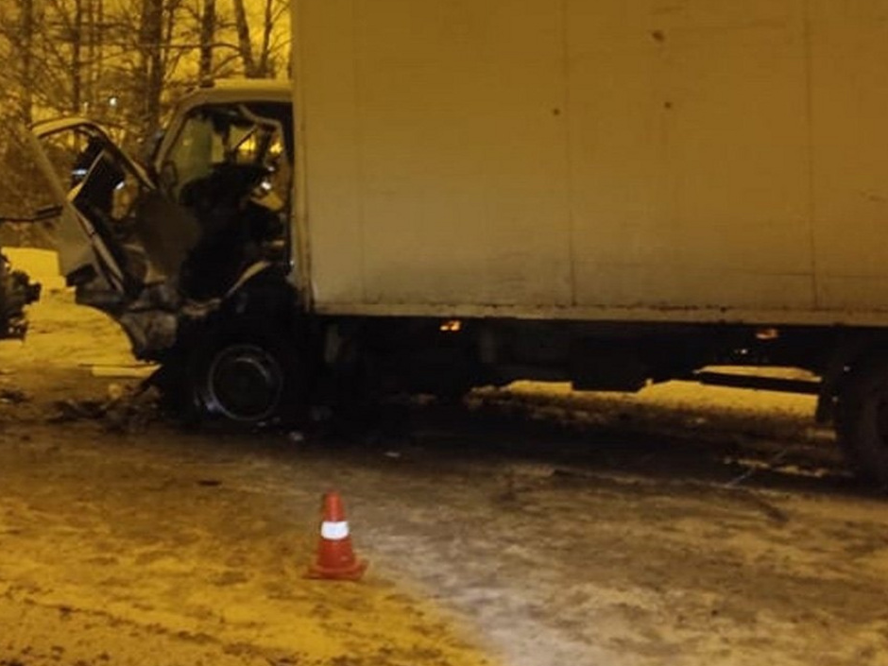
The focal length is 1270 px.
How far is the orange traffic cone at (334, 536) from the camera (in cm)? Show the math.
Edge pixels: (337, 493), (321, 579)
Real size: about 37.5 cm
Size in pixels = sqrt((337 - 321)^2 + (579 - 493)^2) = 87 px
Distance = focal length * real size / size in pixels = 1270 * 37.5 / 87 = 547.4 cm
